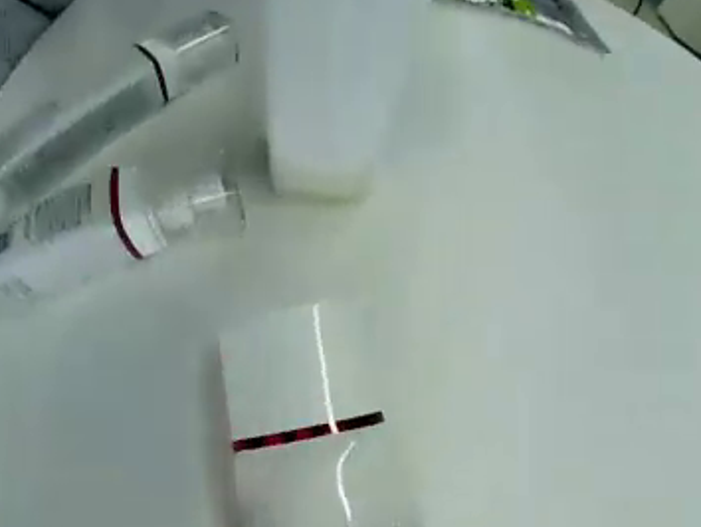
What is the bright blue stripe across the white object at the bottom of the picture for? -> The stripe on that object isn't bright blue; it is dark red and black, and I can't tell what it is for.
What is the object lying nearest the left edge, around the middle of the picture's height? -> It looks like a clear plastic bottle or tube with a white label.
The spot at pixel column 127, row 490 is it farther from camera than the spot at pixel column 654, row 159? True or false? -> false
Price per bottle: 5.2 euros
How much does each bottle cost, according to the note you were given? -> Each bottle costs 5.2 euros.
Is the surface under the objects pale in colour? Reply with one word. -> Yes
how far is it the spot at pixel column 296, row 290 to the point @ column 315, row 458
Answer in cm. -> 6.4
